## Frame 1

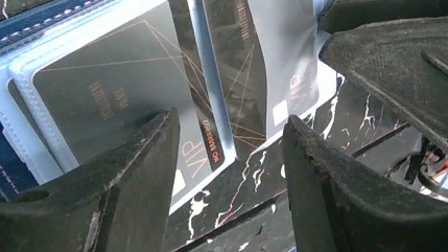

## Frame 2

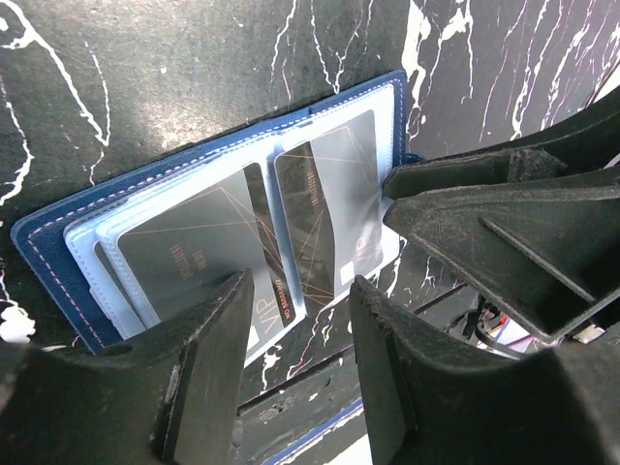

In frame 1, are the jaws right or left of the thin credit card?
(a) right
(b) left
(a)
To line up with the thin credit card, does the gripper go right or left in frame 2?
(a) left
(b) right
(a)
